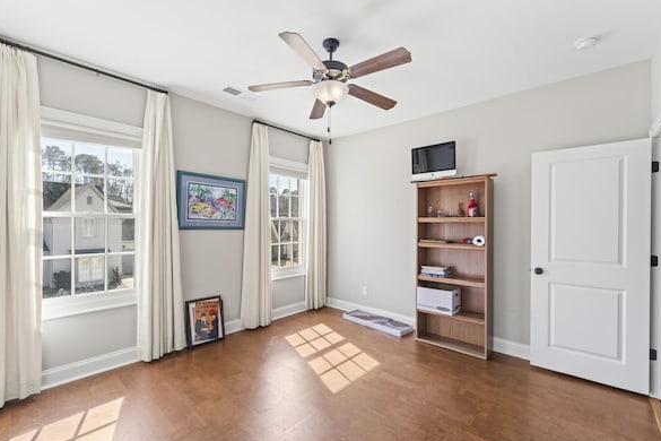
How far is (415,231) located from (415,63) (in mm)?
1945

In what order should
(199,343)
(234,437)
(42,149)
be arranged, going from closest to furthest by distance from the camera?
(234,437) < (42,149) < (199,343)

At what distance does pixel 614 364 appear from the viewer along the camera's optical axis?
268 cm

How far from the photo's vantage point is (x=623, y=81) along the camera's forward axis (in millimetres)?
2823

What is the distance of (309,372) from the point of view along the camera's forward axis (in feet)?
9.39

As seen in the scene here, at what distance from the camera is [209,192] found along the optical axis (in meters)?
3.60

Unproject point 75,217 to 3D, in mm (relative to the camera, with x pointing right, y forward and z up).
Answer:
(-2295, 2738, 24)

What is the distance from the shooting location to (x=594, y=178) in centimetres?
279

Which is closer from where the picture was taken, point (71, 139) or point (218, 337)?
point (71, 139)

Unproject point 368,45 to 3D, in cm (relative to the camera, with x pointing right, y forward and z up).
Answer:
(30, 248, 137)

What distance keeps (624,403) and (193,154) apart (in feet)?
14.8

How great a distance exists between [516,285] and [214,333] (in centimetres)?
335

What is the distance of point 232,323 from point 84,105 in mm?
2726

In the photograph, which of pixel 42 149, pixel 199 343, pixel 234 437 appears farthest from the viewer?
pixel 199 343

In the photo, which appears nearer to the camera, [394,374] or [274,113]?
[394,374]

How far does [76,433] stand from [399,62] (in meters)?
3.18

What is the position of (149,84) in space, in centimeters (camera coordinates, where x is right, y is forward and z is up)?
(-182, 311, 137)

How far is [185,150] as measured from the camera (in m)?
3.42

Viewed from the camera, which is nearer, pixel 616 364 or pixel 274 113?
pixel 616 364

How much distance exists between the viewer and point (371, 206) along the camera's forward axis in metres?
4.61

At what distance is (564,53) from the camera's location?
2.64 meters

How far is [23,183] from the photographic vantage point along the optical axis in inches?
92.0

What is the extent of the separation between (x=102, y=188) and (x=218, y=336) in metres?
1.97
